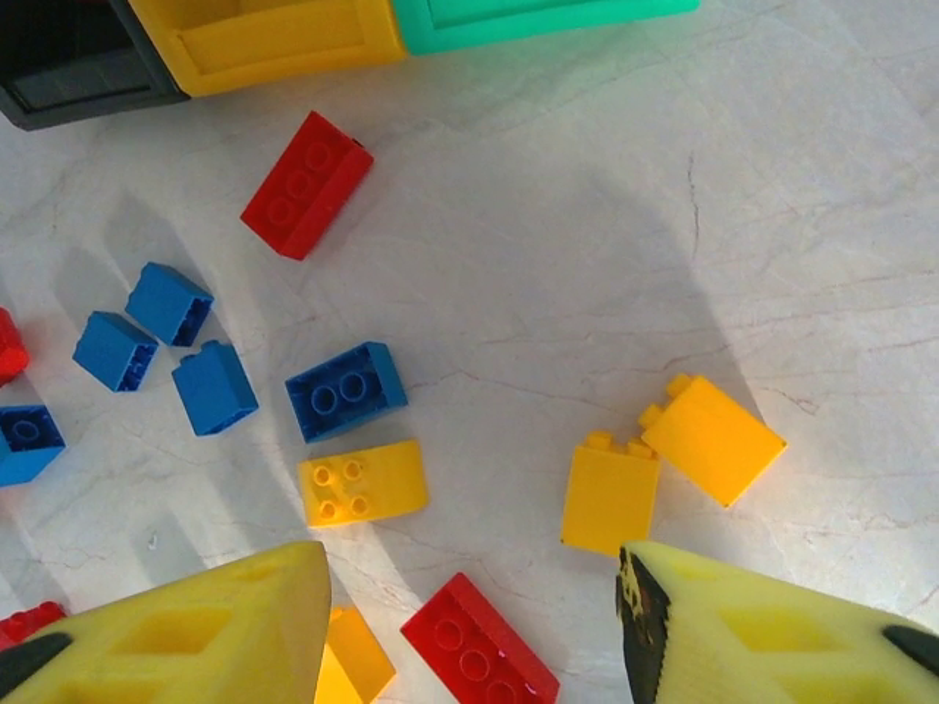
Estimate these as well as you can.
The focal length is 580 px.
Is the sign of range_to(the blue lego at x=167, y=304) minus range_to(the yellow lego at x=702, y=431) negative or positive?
positive
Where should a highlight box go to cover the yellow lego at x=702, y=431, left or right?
right
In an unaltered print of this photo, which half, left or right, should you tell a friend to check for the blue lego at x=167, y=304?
left
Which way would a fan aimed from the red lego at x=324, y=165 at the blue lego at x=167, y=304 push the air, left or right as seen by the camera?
left
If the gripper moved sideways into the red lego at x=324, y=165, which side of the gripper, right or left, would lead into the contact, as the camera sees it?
left
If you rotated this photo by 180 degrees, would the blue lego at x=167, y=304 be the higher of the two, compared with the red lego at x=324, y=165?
yes
